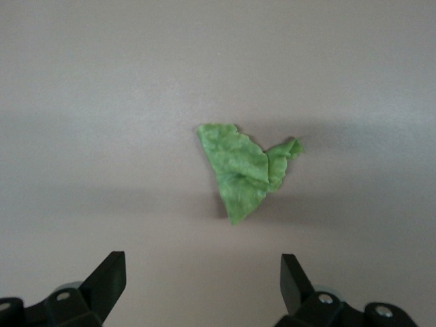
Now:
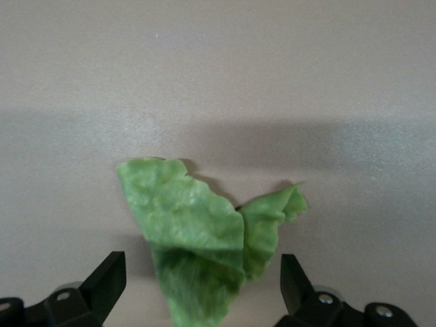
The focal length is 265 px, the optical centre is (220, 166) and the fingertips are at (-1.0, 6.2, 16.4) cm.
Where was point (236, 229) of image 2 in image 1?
[264, 161]
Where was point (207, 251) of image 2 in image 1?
[249, 172]
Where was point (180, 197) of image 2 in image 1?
[233, 143]
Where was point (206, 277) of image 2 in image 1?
[248, 186]
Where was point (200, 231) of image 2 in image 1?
[245, 161]
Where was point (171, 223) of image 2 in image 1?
[229, 157]
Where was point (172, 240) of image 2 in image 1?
[229, 167]
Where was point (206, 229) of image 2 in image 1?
[247, 160]
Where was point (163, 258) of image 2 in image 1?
[223, 178]
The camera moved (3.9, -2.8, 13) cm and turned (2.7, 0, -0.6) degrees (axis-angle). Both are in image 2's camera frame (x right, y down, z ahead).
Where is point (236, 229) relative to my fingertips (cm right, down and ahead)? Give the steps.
Match in image 1: (264, 161)
Lens distortion: small
Corrected for the turn = (264, 161) rotated by (-2.7, 0, 0.6) degrees = (264, 174)
Disparity in y = 174 - 229 = -55 px
Pixels from centre = 174 - 166 = 8 px
Depth = (focal length * move down - pixels from centre * move ahead) / disparity = (265 * (-2.8) - 8 * 13) / (-55) = (-742 - 104) / (-55) = -846 / (-55) = 15.4 cm
Right of the camera = (x - centre x) * depth / focal length = (236 - 220) * 15.4 / 265 = 0.9 cm
Down from the camera = (y - centre y) * depth / focal length = (229 - 166) * 15.4 / 265 = 3.7 cm
Offset = (right, down, depth) - fingertips = (0.9, 3.7, 15.4) - (-1.0, 6.2, 16.4) = (1.9, -2.5, -1.0) cm
Between the fingers? no
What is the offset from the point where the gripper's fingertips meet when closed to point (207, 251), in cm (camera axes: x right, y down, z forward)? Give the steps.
Match in image 1: (249, 172)
Lens distortion: small
Corrected for the turn = (249, 172) rotated by (-2.7, 0, 0.6) degrees = (249, 185)
Disparity in y = 185 - 251 = -66 px
Pixels from centre = 185 - 166 = 19 px
Depth = (focal length * move down - pixels from centre * move ahead) / disparity = (265 * (-2.8) - 19 * 13) / (-66) = (-742 - 247) / (-66) = -989 / (-66) = 15.0 cm
Right of the camera = (x - centre x) * depth / focal length = (207 - 220) * 15.0 / 265 = -0.7 cm
Down from the camera = (y - centre y) * depth / focal length = (251 - 166) * 15.0 / 265 = 4.8 cm
Offset = (right, down, depth) - fingertips = (-0.7, 4.8, 15.0) - (-1.0, 6.2, 16.4) = (0.3, -1.4, -1.4) cm
Between the fingers? maybe
